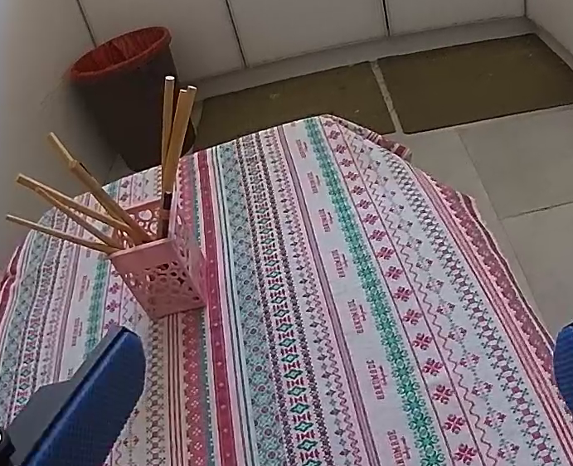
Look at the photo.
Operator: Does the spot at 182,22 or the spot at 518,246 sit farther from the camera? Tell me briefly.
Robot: the spot at 182,22
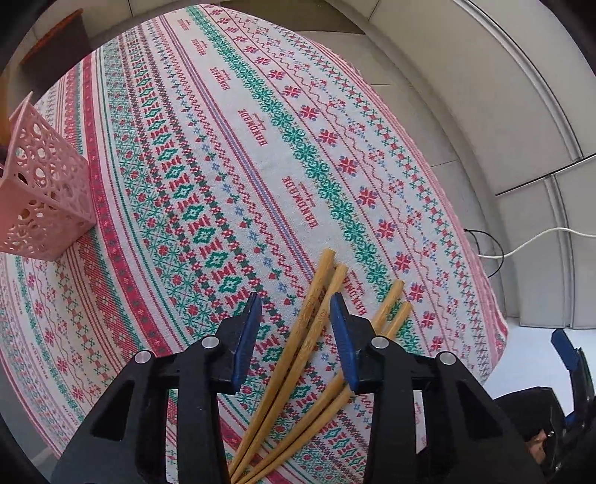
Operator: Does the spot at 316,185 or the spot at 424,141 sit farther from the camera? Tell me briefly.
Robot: the spot at 424,141
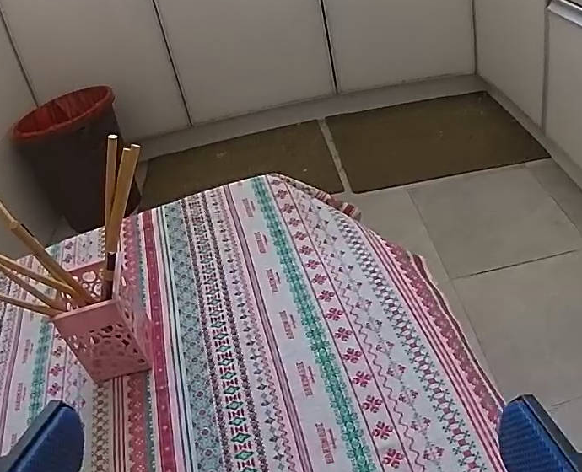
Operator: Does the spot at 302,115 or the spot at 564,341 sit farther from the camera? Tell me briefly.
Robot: the spot at 302,115
